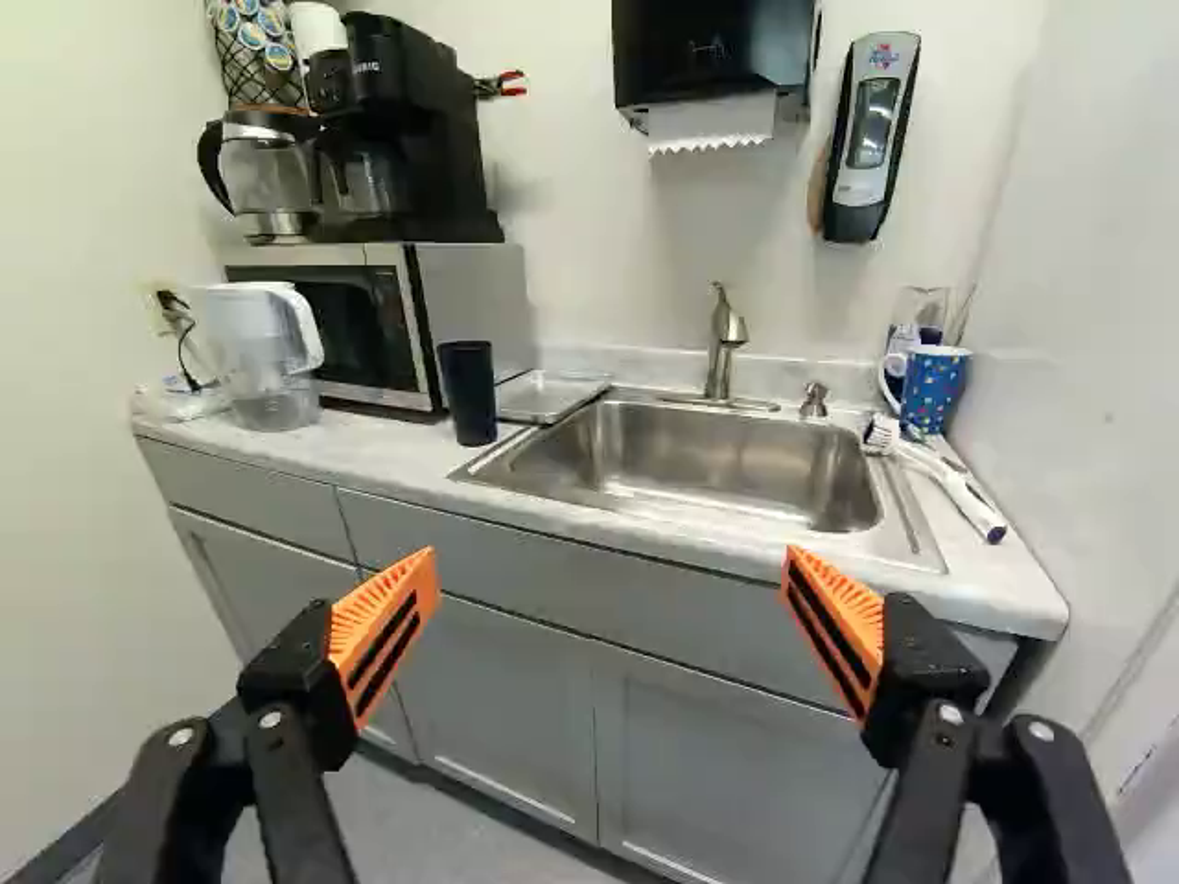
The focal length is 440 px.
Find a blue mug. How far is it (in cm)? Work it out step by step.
Position in the image: (934, 369)
Endpoints: (911, 424), (928, 345)
Apparent span = √((928 - 911)² + (424 - 345)²) = 81 px
Real span ≈ 13.7 cm
Distance from the camera = focal length × real span / apparent span = 440 × 13.7 / 81 = 74.4 cm
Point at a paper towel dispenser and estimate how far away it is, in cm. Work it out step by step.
Position in the image: (682, 50)
Endpoints: (614, 65), (811, 65)
Apparent span = 811 - 614 = 197 px
Real span ≈ 29.8 cm
Distance from the camera = focal length × real span / apparent span = 440 × 29.8 / 197 = 66.6 cm
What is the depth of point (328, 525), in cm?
77.3
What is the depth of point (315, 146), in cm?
80.9
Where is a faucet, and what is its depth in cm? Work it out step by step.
Position in the image: (726, 332)
Endpoints: (723, 400), (730, 305)
Apparent span = √((730 - 723)² + (400 - 305)²) = 95 px
Real span ≈ 19.3 cm
Distance from the camera = focal length × real span / apparent span = 440 × 19.3 / 95 = 89.4 cm
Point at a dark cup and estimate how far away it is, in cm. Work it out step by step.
Position in the image: (465, 360)
Endpoints: (446, 395), (492, 392)
Apparent span = √((492 - 446)² + (395 - 392)²) = 46 px
Real span ≈ 7.6 cm
Distance from the camera = focal length × real span / apparent span = 440 × 7.6 / 46 = 72.7 cm
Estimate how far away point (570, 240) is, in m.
1.06
